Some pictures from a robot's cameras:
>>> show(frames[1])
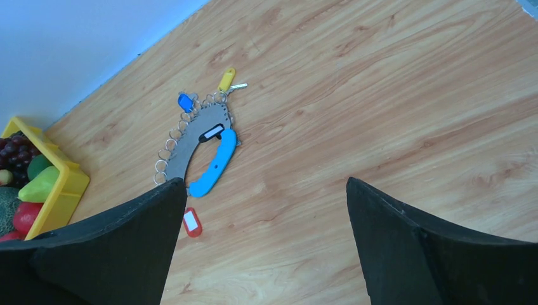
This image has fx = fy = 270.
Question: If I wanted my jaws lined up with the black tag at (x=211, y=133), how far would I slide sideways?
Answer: left: 0.080 m

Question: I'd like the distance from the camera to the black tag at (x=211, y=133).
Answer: 0.424 m

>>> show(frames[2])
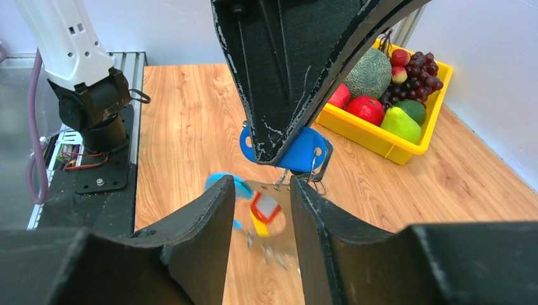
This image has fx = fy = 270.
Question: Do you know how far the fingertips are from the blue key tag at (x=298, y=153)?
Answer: 0.031 m

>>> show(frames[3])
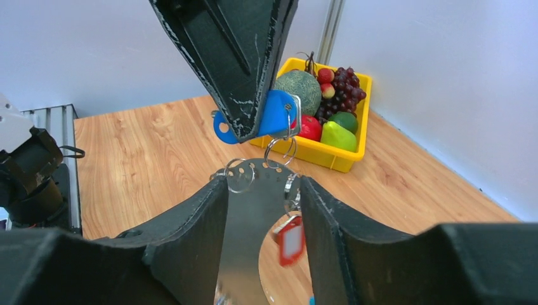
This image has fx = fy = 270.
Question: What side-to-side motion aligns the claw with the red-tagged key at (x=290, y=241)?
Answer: right: 0.021 m

